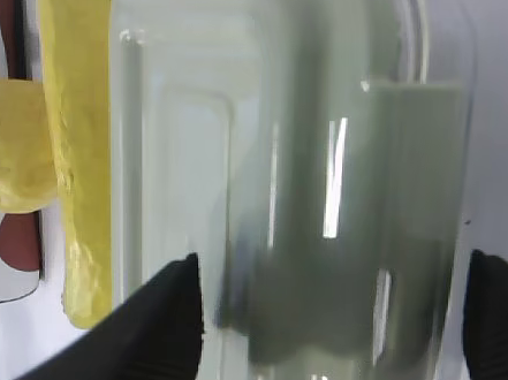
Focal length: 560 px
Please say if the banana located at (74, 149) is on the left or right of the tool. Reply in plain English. I'm going with left.
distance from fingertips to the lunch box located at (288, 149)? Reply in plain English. The fingertips are 3.4 cm from the lunch box located at (288, 149).
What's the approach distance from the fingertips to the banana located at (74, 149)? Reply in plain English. 13.6 cm or so.
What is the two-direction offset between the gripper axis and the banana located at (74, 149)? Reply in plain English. In the gripper's own frame, pointing the fingers straight at the banana located at (74, 149) calls for a shift of 11.0 cm to the left and 2.1 cm down.
